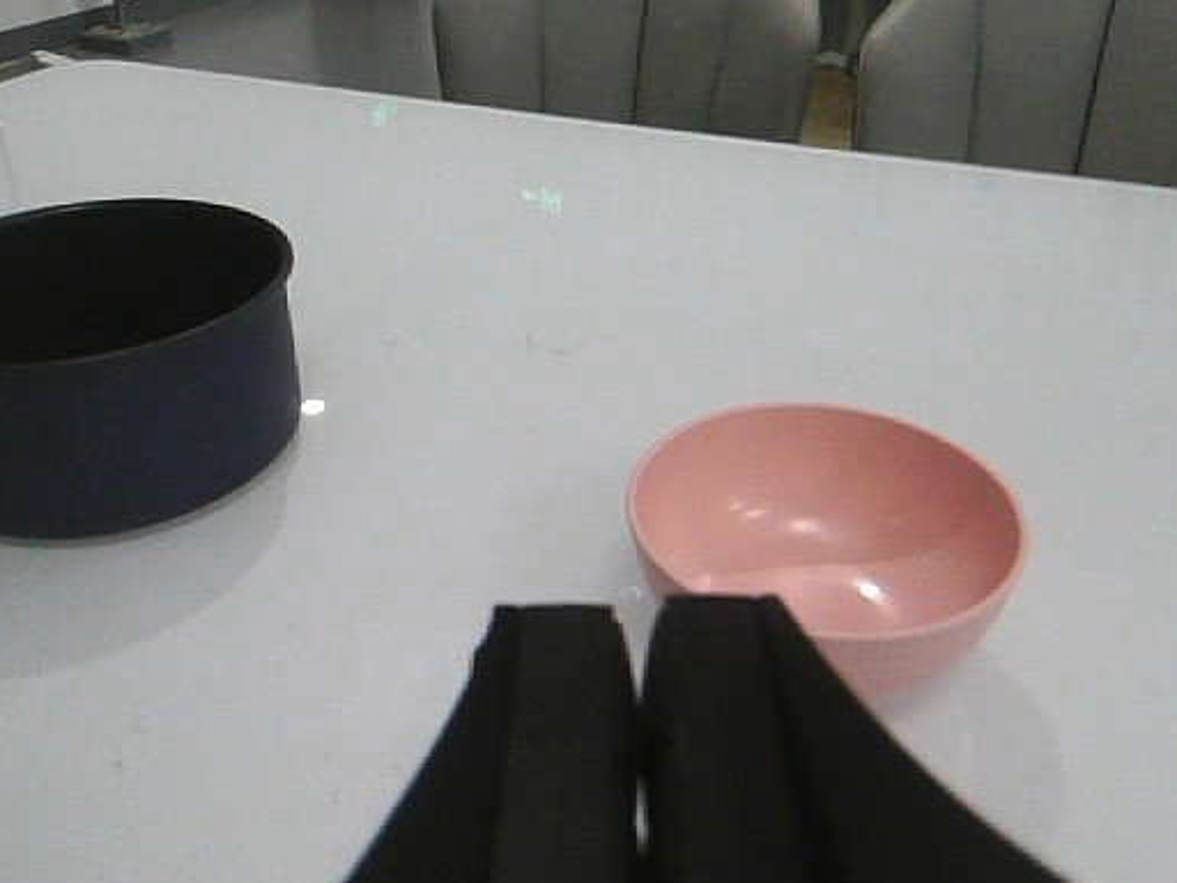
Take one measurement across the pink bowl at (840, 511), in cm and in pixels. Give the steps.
Actual size ≈ 13.6 cm
Opposite edges: (658, 446), (996, 613)
Size in pixels = √((996 − 658)² + (613 − 446)²) = 377 px
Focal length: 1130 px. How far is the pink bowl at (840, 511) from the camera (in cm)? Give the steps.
Depth = focal length × actual size ÷ size in pixels = 1130 × 13.6 ÷ 377 = 40.8 cm
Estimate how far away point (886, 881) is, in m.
0.073
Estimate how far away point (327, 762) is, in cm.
36.3
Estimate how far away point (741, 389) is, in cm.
57.5
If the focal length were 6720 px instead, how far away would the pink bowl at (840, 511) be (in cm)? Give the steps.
Depth = focal length × actual size ÷ size in pixels = 6720 × 13.6 ÷ 377 = 242.4 cm
